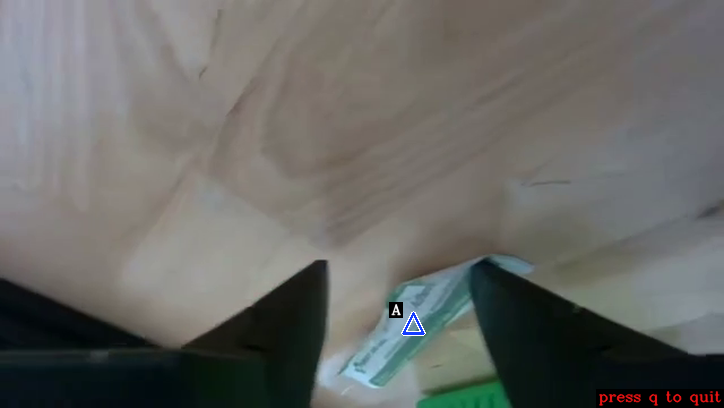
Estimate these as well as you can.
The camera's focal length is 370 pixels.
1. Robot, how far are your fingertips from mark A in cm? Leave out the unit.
2.5
